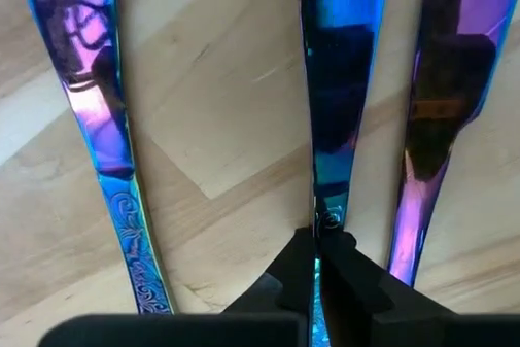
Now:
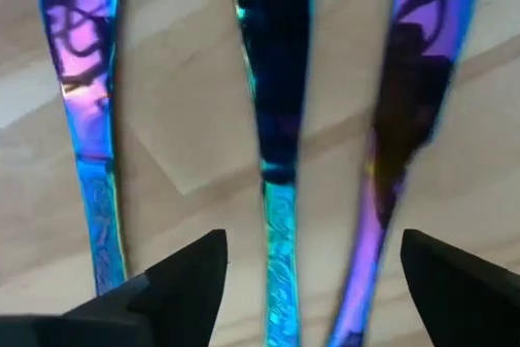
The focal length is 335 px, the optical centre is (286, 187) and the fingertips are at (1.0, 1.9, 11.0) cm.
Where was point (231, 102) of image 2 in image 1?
[251, 95]
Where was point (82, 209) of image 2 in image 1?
[111, 223]
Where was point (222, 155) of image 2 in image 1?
[248, 153]
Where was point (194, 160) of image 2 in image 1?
[218, 160]
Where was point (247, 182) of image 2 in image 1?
[279, 179]
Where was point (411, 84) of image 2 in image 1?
[449, 62]
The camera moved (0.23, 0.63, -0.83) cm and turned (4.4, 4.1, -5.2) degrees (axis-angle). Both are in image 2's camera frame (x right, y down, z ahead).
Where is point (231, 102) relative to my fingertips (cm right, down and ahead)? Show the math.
Same point in image 1: (251, 95)
Lens distortion: small
With the camera's turn undone = (251, 95) rotated by (-4.4, -4.1, 5.2) degrees = (235, 118)
Disparity in y = 118 - 102 = 16 px
Pixels from centre = 118 - 187 = -69 px
Depth = (focal length * move down - pixels from centre * move ahead) / disparity = (335 * 0.63 - (-69) * (-0.83)) / 16 = (211.05 - 57.27) / 16 = 153.78 / 16 = 9.6 cm
Right of the camera = (x - centre x) * depth / focal length = (231 - 286) * 9.6 / 335 = -1.6 cm
Down from the camera = (y - centre y) * depth / focal length = (102 - 187) * 9.6 / 335 = -2.4 cm
From the fingertips = (right, down, depth) - fingertips = (-1.6, -2.4, 9.6) - (1.0, 1.9, 11.0) = (-2.6, -4.3, -1.4) cm
Would the fingertips close on that exact spot? no
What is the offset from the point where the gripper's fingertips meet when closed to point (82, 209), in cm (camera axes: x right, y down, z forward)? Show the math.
Same point in image 1: (111, 223)
Lens distortion: small
With the camera's turn undone = (111, 223) rotated by (-4.4, -4.1, 5.2) degrees = (73, 233)
Disparity in y = 233 - 209 = 24 px
Pixels from centre = 233 - 187 = 46 px
Depth = (focal length * move down - pixels from centre * move ahead) / disparity = (335 * 0.63 - 46 * (-0.83)) / 24 = (211.05 - (-38.18)) / 24 = 249.23 / 24 = 10.4 cm
Right of the camera = (x - centre x) * depth / focal length = (82 - 286) * 10.4 / 335 = -6.3 cm
Down from the camera = (y - centre y) * depth / focal length = (209 - 187) * 10.4 / 335 = 0.7 cm
From the fingertips = (right, down, depth) - fingertips = (-6.3, 0.7, 10.4) - (1.0, 1.9, 11.0) = (-7.3, -1.2, -0.6) cm
Would the fingertips close on that exact spot? no
